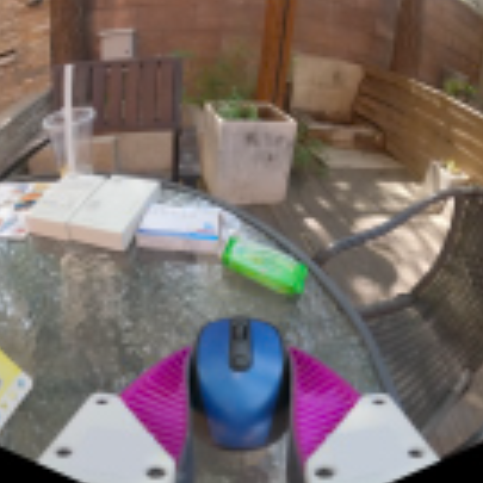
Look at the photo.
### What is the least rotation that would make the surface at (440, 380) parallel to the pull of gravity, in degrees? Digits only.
88

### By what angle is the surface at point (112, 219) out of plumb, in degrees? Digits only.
88

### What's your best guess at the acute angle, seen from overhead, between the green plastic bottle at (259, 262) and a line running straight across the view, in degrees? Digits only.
26

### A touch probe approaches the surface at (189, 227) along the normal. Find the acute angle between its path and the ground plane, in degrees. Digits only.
90

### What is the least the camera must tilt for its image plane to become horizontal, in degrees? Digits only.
51

